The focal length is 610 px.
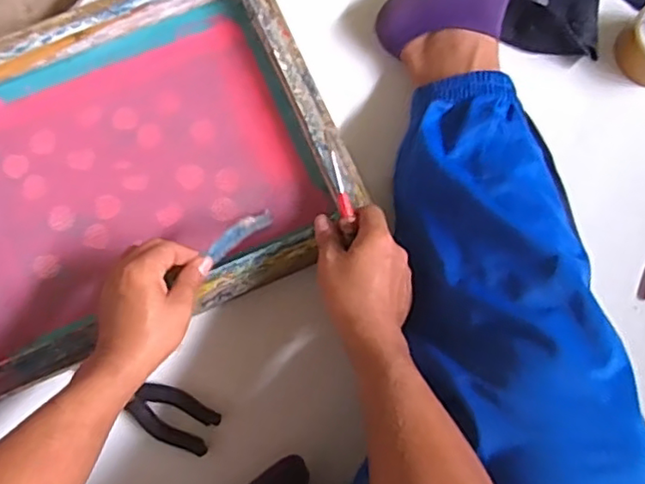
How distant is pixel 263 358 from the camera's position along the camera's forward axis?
2.040 ft

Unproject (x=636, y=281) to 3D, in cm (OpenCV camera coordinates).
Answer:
(31.6, 3.9, 63.9)

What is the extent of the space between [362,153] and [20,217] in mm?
374

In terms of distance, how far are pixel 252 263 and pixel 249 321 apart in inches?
2.53

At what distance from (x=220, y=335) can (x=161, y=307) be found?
112 mm

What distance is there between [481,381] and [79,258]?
16.49 inches

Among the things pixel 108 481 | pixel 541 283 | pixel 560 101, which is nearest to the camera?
pixel 541 283

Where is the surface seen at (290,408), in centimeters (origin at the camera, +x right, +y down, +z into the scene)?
(-3.3, 16.7, 61.4)

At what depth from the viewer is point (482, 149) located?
0.568 m

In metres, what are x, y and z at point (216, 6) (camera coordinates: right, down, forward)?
(-0.122, -0.269, 0.683)

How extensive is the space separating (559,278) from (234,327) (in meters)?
0.311

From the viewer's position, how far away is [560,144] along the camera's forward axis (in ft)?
2.221

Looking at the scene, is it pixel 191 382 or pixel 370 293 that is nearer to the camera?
pixel 370 293

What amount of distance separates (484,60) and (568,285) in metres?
0.248

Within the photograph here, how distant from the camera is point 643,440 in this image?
449 mm

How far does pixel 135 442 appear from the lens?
1.957 feet

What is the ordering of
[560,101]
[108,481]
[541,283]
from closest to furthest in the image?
[541,283]
[108,481]
[560,101]

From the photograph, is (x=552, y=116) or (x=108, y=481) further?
(x=552, y=116)

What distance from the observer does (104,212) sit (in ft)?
2.101

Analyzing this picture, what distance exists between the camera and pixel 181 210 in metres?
0.649

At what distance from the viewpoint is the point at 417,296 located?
0.560 metres

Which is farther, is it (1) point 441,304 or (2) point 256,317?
(2) point 256,317

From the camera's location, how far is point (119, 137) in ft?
2.137
